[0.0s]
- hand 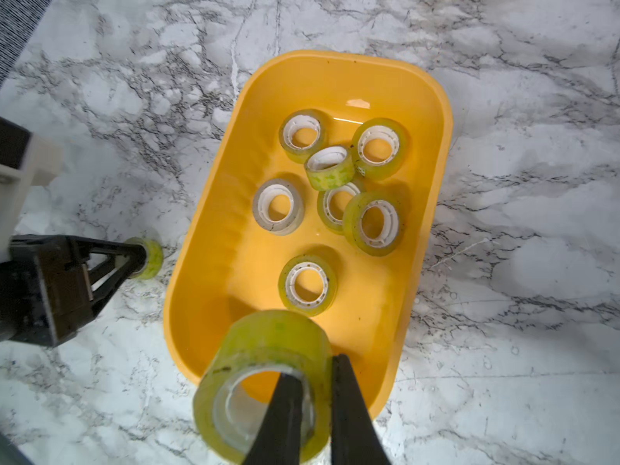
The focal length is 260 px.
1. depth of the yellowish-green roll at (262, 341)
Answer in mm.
85 millimetres
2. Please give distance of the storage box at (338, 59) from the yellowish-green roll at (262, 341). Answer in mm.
198 millimetres
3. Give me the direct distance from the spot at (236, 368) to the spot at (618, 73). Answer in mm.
362 millimetres
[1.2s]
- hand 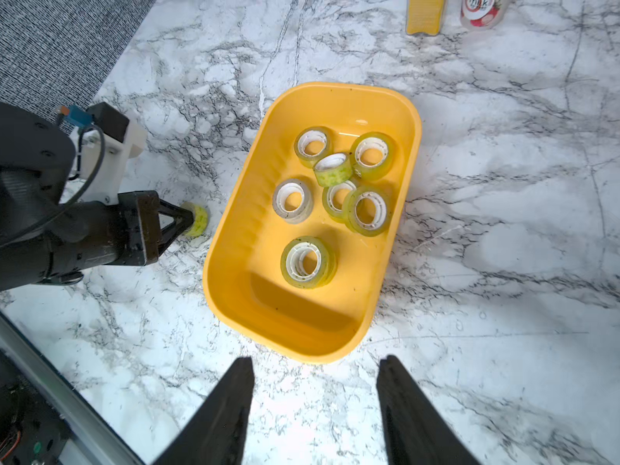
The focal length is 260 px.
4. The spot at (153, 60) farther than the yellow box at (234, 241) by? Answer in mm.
218 millimetres
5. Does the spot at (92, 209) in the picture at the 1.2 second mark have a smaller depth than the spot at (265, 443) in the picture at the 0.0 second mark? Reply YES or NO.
NO
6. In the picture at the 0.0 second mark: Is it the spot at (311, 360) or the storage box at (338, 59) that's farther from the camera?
The storage box at (338, 59)
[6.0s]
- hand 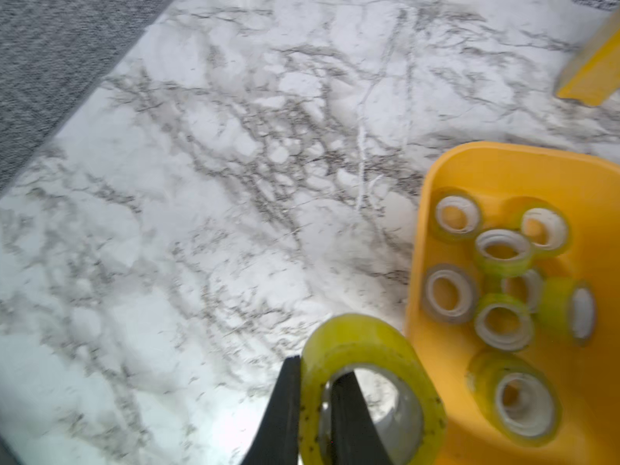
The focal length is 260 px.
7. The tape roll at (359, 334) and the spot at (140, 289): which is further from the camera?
The spot at (140, 289)
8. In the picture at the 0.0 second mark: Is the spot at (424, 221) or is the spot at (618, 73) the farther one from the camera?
The spot at (618, 73)
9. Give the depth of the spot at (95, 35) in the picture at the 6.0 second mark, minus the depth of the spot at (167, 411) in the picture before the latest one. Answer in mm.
90 millimetres
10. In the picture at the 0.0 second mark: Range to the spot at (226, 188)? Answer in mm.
219 millimetres
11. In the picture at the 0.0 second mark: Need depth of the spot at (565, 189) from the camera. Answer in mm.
208 millimetres
